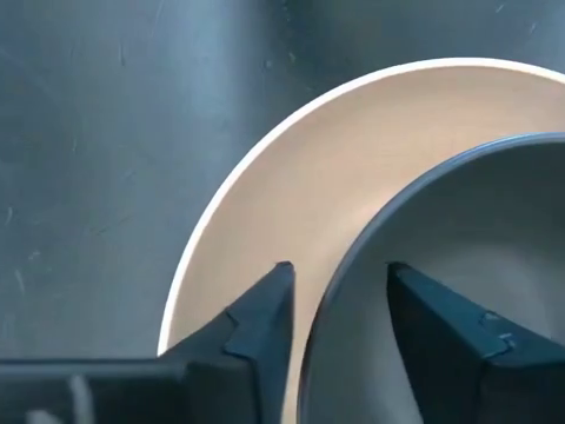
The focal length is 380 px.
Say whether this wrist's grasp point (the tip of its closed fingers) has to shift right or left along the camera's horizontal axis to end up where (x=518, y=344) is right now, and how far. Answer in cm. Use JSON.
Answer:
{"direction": "right", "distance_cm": 2.1}

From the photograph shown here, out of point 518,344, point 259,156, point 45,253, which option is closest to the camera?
point 518,344

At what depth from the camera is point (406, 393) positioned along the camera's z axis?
123mm

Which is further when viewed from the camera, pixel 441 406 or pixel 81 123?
pixel 81 123

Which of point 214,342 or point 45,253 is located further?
point 45,253

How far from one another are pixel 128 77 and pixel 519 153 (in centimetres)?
16.0

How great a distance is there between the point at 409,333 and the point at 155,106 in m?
0.144

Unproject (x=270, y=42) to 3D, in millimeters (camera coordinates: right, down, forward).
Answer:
(-5, -78, 177)

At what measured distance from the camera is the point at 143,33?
178 millimetres

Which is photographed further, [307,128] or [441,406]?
[307,128]

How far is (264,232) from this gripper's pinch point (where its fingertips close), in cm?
3.1

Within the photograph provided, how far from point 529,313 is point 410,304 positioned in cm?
7.0

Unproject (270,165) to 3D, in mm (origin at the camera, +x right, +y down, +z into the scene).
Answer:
(-3, -14, 115)

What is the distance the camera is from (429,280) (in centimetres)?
8.9

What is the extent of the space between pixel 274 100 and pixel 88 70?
84 mm

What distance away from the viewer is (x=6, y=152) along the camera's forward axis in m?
0.173

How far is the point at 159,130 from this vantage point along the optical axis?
17.3 centimetres

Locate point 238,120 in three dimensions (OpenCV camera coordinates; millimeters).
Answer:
(-19, -41, 173)

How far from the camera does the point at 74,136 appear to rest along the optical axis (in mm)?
174

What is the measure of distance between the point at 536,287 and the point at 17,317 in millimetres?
204

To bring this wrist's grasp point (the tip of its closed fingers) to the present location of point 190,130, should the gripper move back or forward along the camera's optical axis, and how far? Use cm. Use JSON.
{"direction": "forward", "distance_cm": 6.5}

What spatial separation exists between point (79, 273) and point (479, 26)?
215mm

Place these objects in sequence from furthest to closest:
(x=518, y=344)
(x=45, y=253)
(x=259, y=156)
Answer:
(x=45, y=253)
(x=259, y=156)
(x=518, y=344)

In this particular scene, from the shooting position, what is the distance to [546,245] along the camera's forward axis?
0.117 m

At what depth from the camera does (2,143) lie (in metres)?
0.174

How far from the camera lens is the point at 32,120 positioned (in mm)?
175

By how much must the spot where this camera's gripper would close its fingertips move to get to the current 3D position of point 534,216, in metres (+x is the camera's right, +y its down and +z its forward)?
(0.060, -0.019, 0.003)
